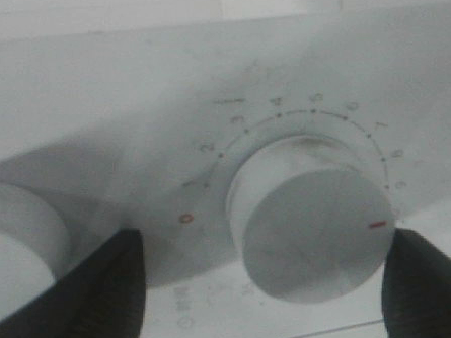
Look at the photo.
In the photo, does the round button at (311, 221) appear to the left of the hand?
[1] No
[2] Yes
1

